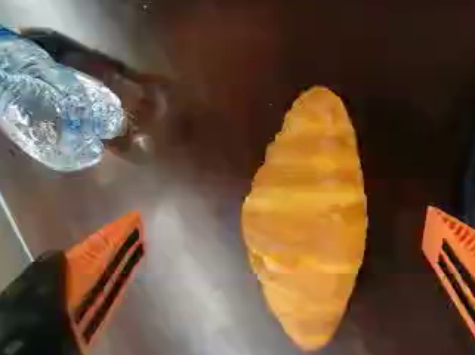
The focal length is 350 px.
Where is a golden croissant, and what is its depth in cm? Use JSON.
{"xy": [304, 206], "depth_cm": 16.8}
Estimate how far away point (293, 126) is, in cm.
17.8
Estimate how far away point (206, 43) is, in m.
0.224
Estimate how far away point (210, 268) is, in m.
0.238
